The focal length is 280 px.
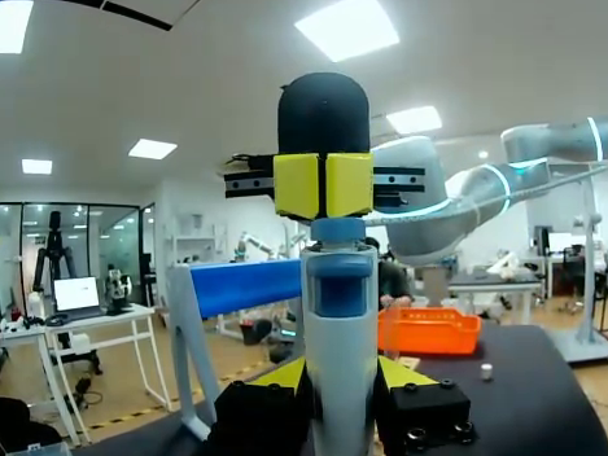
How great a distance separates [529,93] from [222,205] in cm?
540.5

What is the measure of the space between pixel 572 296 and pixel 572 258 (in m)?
0.882

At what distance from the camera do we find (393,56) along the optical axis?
194.1 centimetres

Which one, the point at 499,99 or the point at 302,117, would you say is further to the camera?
the point at 499,99

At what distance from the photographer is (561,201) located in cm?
356.0

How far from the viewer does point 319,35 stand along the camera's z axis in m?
1.644

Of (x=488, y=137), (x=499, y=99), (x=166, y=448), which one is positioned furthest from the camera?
(x=488, y=137)

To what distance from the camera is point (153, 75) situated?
1.921 m

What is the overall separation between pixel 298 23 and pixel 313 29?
0.369 ft

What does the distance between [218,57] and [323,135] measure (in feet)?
7.545

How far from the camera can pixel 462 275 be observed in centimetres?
211.2

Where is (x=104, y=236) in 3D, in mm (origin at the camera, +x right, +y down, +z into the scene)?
(-4169, 46, 4615)

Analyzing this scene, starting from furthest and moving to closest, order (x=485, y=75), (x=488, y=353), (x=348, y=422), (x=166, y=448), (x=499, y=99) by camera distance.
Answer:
(x=499, y=99) > (x=485, y=75) > (x=488, y=353) > (x=166, y=448) > (x=348, y=422)

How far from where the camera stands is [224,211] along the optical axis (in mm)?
5453

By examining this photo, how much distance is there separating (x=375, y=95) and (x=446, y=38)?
3.569 ft

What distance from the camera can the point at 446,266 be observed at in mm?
3631

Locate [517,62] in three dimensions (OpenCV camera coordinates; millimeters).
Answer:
(1838, -1605, 1593)

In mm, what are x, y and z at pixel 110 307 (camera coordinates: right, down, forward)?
(-1412, 514, 1562)

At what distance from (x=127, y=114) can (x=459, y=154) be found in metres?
4.746

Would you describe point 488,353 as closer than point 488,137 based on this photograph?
Yes

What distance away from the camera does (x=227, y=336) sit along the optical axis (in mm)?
3426

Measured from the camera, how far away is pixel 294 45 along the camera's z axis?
6.065 ft

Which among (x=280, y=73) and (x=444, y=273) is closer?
(x=280, y=73)
